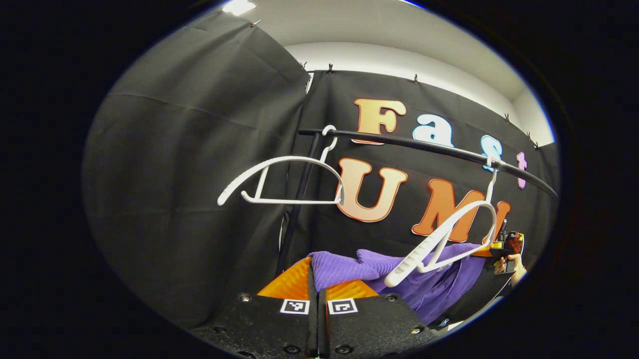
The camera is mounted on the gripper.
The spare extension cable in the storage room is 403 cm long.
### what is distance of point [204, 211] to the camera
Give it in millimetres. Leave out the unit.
463

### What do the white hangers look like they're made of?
Probably plastic

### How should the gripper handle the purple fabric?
Pinch firmly, lift slowly, avoid snagging

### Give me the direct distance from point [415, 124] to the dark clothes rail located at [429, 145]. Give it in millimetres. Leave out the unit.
644

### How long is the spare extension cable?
The spare extension cable is 403 cm long.

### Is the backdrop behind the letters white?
No, it's black

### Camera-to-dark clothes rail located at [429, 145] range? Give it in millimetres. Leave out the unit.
219

